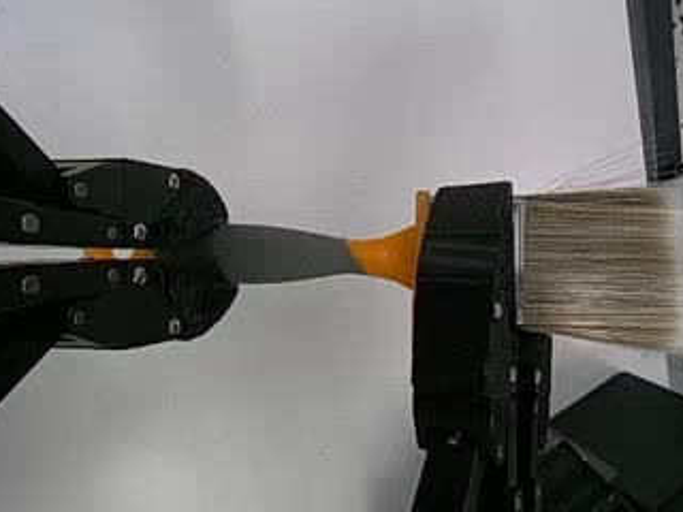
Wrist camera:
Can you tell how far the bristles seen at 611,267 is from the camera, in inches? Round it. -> 6
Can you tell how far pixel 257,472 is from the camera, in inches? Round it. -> 14
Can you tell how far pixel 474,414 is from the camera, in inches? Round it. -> 6
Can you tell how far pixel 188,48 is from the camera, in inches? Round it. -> 11
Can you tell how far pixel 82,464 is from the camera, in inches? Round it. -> 12
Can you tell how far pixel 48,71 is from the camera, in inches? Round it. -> 10
